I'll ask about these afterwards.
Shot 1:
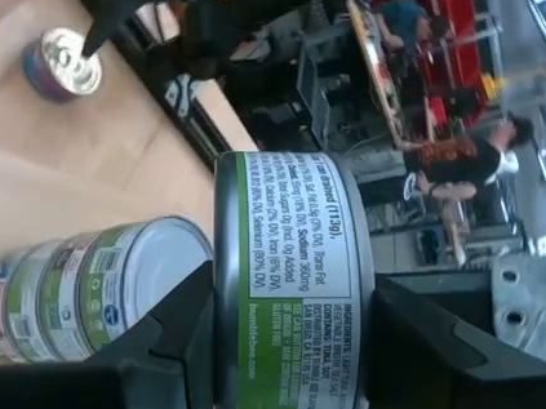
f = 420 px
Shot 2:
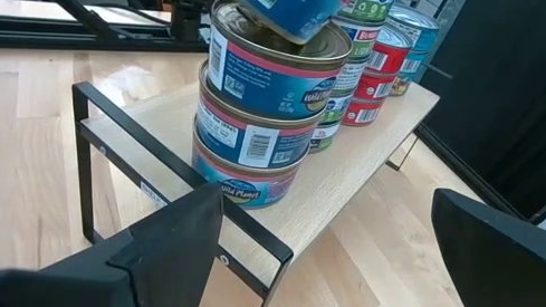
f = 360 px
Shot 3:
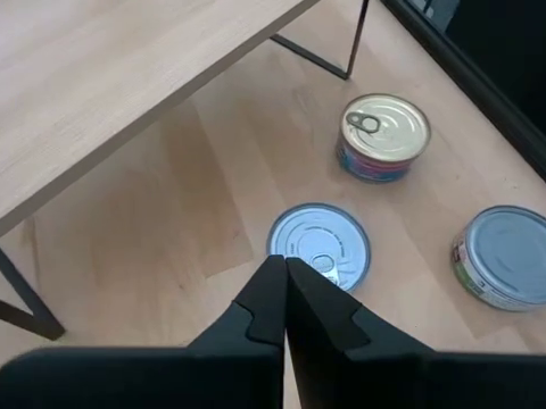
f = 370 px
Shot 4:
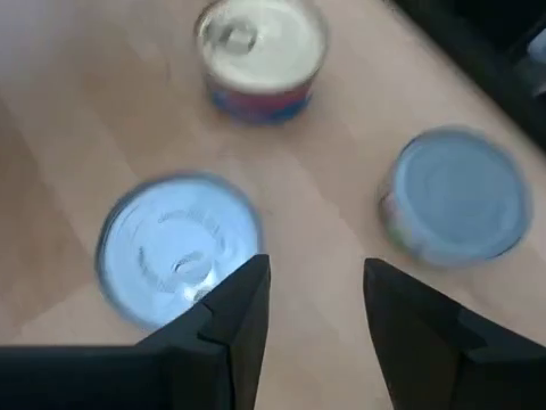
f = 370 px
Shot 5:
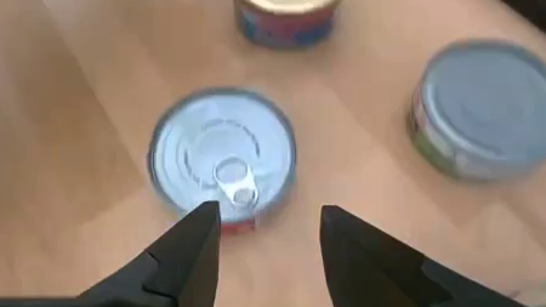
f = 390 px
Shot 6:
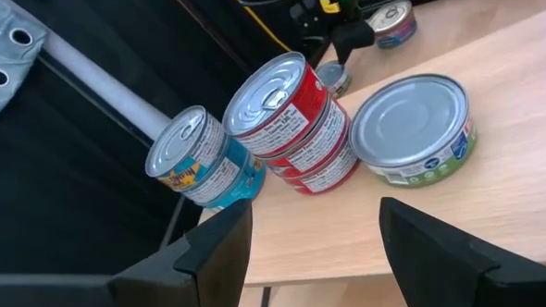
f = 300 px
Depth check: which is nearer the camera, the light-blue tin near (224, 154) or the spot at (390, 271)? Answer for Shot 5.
the spot at (390, 271)

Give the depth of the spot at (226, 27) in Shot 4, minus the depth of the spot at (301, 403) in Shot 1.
14.9 centimeters

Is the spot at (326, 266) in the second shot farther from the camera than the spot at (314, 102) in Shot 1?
no

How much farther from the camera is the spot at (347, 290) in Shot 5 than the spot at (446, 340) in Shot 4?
2.7 centimeters

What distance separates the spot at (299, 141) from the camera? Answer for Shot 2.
approximately 22.8 centimeters

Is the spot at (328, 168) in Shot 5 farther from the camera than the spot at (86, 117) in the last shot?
no

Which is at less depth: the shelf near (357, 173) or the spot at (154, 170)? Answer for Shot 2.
the spot at (154, 170)

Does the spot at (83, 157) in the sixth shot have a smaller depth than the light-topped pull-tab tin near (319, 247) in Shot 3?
no

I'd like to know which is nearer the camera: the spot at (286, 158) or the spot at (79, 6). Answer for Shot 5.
the spot at (286, 158)

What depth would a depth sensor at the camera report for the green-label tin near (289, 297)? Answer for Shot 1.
approximately 8.3 centimeters

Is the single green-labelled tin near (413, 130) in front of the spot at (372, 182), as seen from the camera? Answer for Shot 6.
yes

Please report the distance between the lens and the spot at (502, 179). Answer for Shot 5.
approximately 23.7 centimeters

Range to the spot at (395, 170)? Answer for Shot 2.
approximately 58.4 centimeters

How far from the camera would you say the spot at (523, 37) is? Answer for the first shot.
approximately 420.6 centimeters

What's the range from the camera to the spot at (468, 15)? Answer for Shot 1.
approximately 397.2 centimeters

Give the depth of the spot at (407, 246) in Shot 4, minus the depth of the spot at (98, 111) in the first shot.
-32.8 centimeters

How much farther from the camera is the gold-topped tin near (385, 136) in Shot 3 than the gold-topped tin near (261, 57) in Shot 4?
12.3 centimeters

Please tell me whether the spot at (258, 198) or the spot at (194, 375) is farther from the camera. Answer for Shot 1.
the spot at (258, 198)

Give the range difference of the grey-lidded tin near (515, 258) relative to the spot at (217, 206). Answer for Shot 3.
approximately -5.4 centimeters

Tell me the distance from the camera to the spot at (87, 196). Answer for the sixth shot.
approximately 120.5 centimeters

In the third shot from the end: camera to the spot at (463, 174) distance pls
approximately 21.2 centimeters

